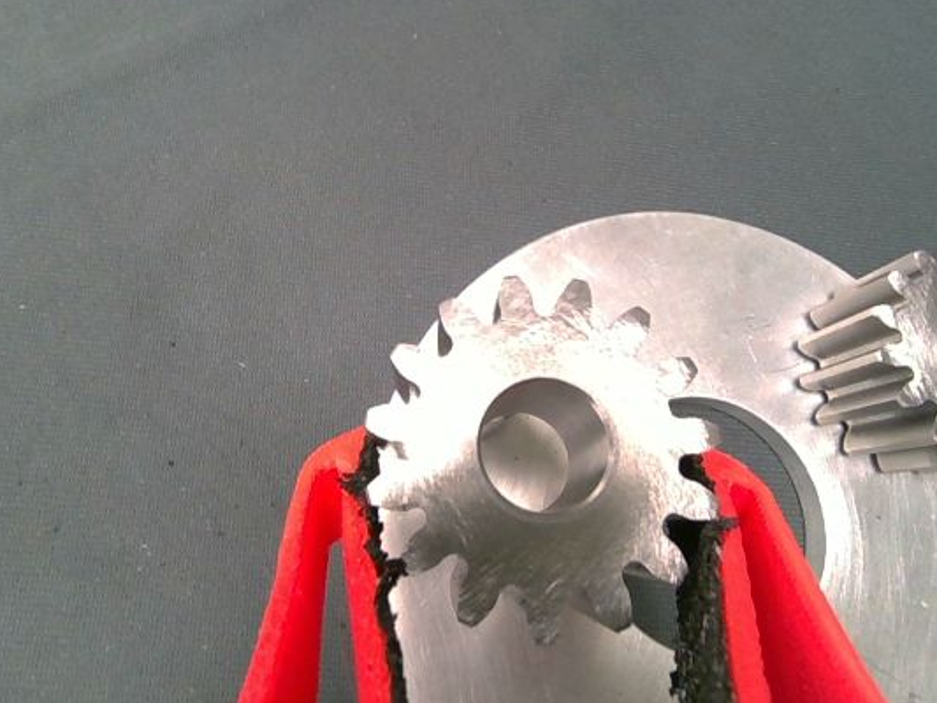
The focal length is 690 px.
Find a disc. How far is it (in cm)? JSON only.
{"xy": [726, 304], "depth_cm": 14.8}
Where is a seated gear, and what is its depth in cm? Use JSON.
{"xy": [929, 364], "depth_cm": 12.0}
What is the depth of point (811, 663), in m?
0.07
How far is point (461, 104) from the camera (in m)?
0.17
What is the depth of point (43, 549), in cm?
12.5
